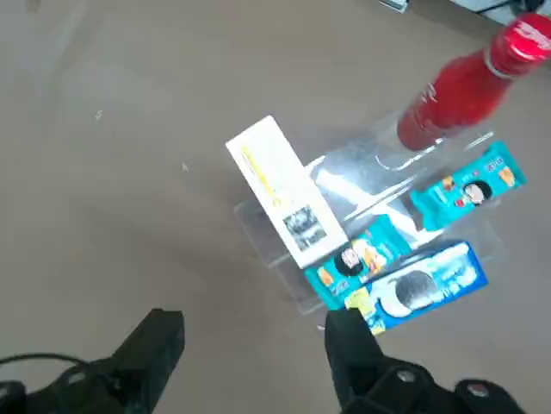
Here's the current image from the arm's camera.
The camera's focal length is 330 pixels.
Of pixel <229, 341> and pixel <286, 159>, the one with the larger depth is pixel <229, 341>.
In camera coordinates, the red Coca-Cola bottle at <456, 90> has a depth of 23.2 centimetres.
Depth comparison of pixel <395, 206> and pixel <257, 258>: the farther is pixel <257, 258>.
